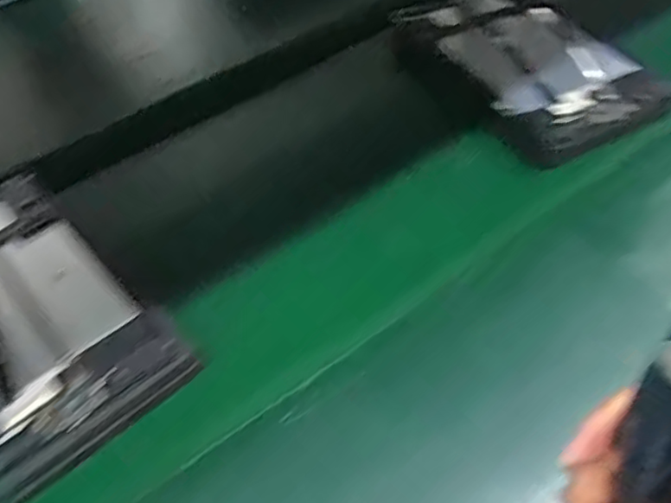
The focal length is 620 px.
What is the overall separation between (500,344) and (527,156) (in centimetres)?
16.3

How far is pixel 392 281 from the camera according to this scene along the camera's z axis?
1.622ft

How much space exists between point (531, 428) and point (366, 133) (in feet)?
1.496

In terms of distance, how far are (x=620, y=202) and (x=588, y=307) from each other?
0.323ft

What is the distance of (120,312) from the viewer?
42.1 cm

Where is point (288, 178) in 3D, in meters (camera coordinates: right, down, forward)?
(-0.065, -0.094, 0.863)

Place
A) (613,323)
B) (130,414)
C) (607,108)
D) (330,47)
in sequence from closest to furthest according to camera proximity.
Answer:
(130,414), (613,323), (607,108), (330,47)

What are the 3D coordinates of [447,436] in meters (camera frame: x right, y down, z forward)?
(0.091, 0.153, 0.491)

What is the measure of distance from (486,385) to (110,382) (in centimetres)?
28.3

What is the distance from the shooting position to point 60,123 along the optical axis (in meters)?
1.289

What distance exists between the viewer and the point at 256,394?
50.0cm

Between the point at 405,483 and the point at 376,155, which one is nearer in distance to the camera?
the point at 405,483

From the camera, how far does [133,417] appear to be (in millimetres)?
378

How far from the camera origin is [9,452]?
0.354 metres

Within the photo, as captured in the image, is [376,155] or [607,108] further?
[376,155]

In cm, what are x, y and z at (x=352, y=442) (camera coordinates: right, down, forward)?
(1.4, 16.2, 50.1)

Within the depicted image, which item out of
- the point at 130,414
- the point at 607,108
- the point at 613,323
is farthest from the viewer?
the point at 607,108

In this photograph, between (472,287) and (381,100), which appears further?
(381,100)

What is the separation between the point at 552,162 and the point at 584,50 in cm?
12.2

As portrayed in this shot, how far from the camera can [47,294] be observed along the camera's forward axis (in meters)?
0.434

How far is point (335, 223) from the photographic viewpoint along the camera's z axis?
49.8 centimetres

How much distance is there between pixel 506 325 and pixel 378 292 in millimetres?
102

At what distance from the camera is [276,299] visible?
1.671 ft
